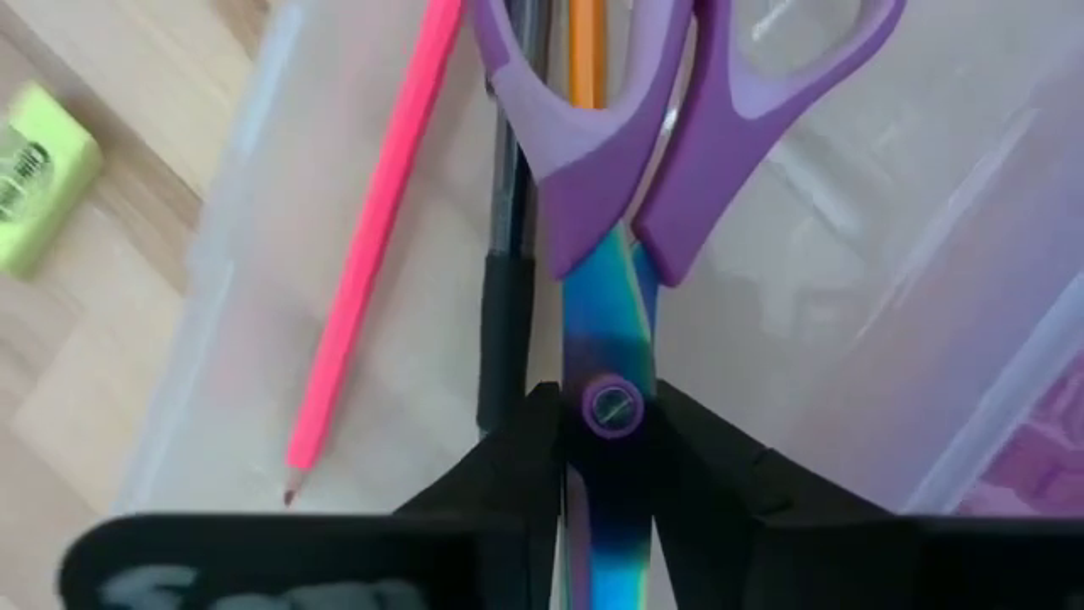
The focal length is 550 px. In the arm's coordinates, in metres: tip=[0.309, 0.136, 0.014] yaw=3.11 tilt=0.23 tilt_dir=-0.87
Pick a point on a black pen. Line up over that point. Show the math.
Black pen: at (505, 290)
Going straight down, the gripper lands at: (597, 401)
Error right in the picture ~ -0.020 m
Error up in the picture ~ 0.020 m
Picture right, in the arm's axes = (cos(yaw), sin(yaw)) = (cos(3.11), sin(3.11)) = (-1.000, 0.032)
Picture up, in the arm's axes = (-sin(yaw), cos(yaw)) = (-0.032, -1.000)
Move = error right * picture right + error up * picture up = -0.020 * (-1.000, 0.032) + 0.020 * (-0.032, -1.000) = (0.019, -0.021) m
Goal = tip + move = (0.309, 0.136) + (0.019, -0.021) = (0.328, 0.115) m
Distance to move = sqrt(0.019**2 + (-0.021)**2) = 0.028 m
Lined up already (within 0.02 m)? 0.028 >= 0.02, so no
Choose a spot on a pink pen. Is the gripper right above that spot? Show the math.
Pink pen: at (376, 238)
Going straight down, the gripper lands at: (597, 401)
Error right in the picture ~ -0.052 m
Error up in the picture ~ 0.030 m
Picture right, in the arm's axes = (cos(yaw), sin(yaw)) = (cos(3.11), sin(3.11)) = (-1.000, 0.032)
Picture up, in the arm's axes = (-sin(yaw), cos(yaw)) = (-0.032, -1.000)
Move = error right * picture right + error up * picture up = -0.052 * (-1.000, 0.032) + 0.030 * (-0.032, -1.000) = (0.051, -0.032) m
Goal = tip + move = (0.309, 0.136) + (0.051, -0.032) = (0.360, 0.104) m
Distance to move = sqrt(0.051**2 + (-0.032)**2) = 0.060 m
Lined up (within 0.02 m)? 0.060 >= 0.02, so no
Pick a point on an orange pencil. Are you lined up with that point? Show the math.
Orange pencil: at (586, 49)
Going straight down, the gripper lands at: (597, 401)
Error right in the picture ~ -0.004 m
Error up in the picture ~ 0.066 m
Picture right, in the arm's axes = (cos(yaw), sin(yaw)) = (cos(3.11), sin(3.11)) = (-1.000, 0.032)
Picture up, in the arm's axes = (-sin(yaw), cos(yaw)) = (-0.032, -1.000)
Move = error right * picture right + error up * picture up = -0.004 * (-1.000, 0.032) + 0.066 * (-0.032, -1.000) = (0.002, -0.066) m
Goal = tip + move = (0.309, 0.136) + (0.002, -0.066) = (0.311, 0.070) m
Distance to move = sqrt(0.002**2 + (-0.066)**2) = 0.066 m
Lined up (within 0.02 m)? 0.066 >= 0.02, so no
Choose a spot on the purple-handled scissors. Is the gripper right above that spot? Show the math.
Purple-handled scissors: at (605, 175)
Going straight down, the gripper lands at: (597, 401)
Error right in the picture ~ 0.002 m
Error up in the picture ~ 0.043 m
Picture right, in the arm's axes = (cos(yaw), sin(yaw)) = (cos(3.11), sin(3.11)) = (-1.000, 0.032)
Picture up, in the arm's axes = (-sin(yaw), cos(yaw)) = (-0.032, -1.000)
Move = error right * picture right + error up * picture up = 0.002 * (-1.000, 0.032) + 0.043 * (-0.032, -1.000) = (-0.003, -0.043) m
Goal = tip + move = (0.309, 0.136) + (-0.003, -0.043) = (0.306, 0.093) m
Distance to move = sqrt((-0.003)**2 + (-0.043)**2) = 0.043 m
Lined up (within 0.02 m)? 0.043 >= 0.02, so no
